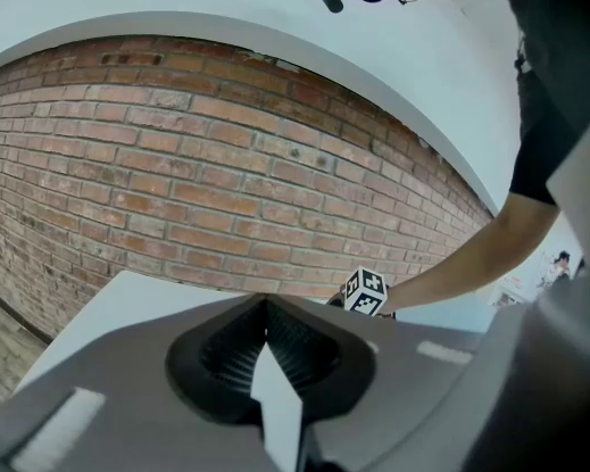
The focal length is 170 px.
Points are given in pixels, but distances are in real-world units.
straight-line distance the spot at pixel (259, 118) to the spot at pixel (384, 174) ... 45 cm.
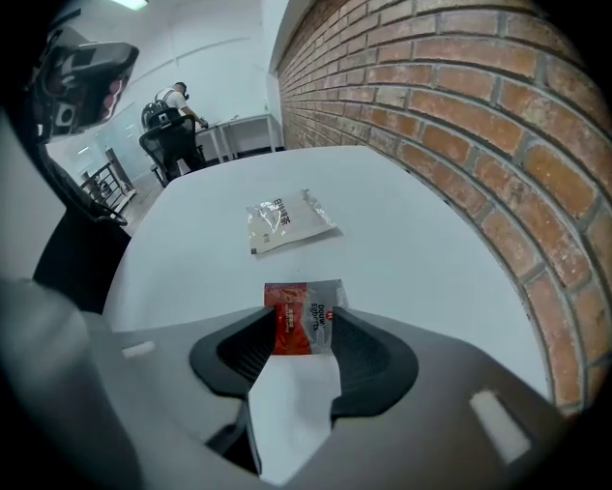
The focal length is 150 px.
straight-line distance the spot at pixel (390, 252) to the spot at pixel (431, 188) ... 22 cm.
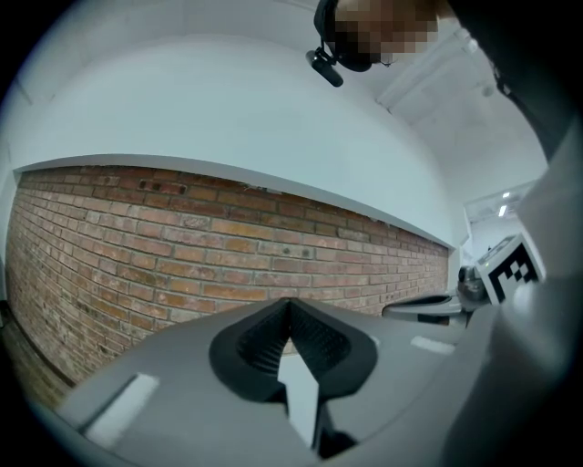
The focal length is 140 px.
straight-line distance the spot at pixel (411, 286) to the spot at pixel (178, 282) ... 142 cm.
